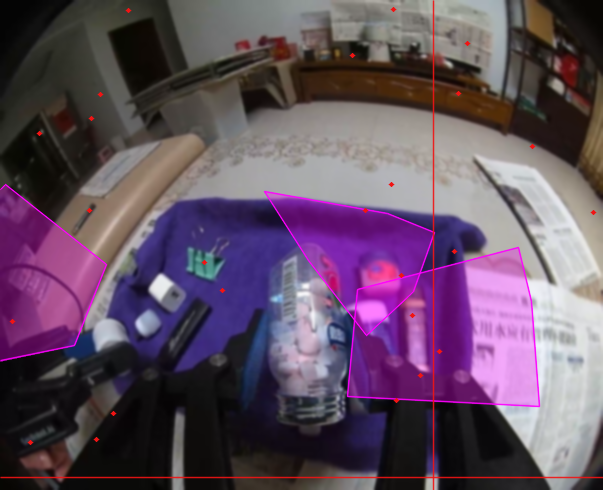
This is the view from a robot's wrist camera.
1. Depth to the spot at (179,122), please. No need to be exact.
47 inches
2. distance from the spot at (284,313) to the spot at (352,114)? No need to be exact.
67 inches
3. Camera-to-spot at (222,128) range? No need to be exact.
48 inches
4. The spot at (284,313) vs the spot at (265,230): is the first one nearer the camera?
yes
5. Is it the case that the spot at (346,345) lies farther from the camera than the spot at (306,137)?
no
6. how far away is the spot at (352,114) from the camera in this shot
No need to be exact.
55 inches
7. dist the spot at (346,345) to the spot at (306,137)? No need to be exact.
15 inches
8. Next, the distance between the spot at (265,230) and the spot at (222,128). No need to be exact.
53 inches
